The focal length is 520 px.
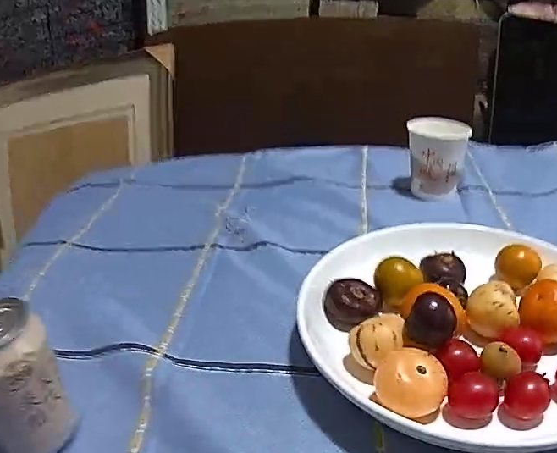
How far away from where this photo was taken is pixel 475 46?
1.32 m

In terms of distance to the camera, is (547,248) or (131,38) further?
(131,38)

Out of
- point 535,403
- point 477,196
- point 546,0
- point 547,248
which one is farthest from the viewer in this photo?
point 546,0

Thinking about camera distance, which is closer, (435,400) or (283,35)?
(435,400)

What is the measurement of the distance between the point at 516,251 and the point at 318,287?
16.5cm

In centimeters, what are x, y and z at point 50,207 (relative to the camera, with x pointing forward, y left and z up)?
(64.1, 30.1, 3.8)

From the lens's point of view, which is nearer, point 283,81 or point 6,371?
point 6,371

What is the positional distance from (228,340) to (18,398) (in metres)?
0.17

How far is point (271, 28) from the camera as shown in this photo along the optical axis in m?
1.35

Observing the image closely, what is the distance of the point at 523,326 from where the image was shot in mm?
321

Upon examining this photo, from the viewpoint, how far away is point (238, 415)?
312 millimetres

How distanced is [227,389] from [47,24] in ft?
4.89

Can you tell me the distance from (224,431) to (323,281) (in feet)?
0.46

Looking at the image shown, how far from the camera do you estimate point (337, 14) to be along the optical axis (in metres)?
1.38

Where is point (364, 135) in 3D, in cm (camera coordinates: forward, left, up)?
(141.7, -22.7, 25.3)

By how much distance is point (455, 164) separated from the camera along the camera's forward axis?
56.4 centimetres

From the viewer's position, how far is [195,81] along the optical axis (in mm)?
1389

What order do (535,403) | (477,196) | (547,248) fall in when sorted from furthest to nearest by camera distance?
(477,196), (547,248), (535,403)

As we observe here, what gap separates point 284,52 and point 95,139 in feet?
1.82

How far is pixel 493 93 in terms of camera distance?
1359 millimetres

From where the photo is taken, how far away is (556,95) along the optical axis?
49.60 inches

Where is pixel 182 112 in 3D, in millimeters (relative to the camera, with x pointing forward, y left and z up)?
(1411, 273, 319)

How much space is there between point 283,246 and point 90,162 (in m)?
1.06
